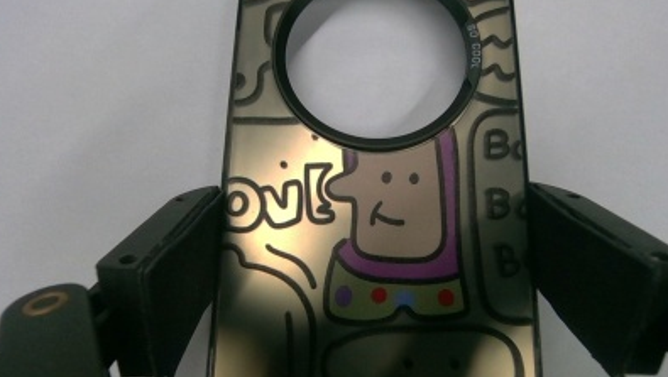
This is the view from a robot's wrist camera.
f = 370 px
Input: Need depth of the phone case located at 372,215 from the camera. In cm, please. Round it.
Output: About 8 centimeters.
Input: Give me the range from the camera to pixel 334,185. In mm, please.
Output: It's 85 millimeters away.
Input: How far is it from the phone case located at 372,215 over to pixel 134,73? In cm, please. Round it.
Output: I'd say 9 centimeters.
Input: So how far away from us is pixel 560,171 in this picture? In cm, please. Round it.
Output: I'd say 10 centimeters.
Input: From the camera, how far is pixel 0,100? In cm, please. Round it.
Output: 11 centimeters or so.
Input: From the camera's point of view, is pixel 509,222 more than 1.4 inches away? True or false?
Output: True.
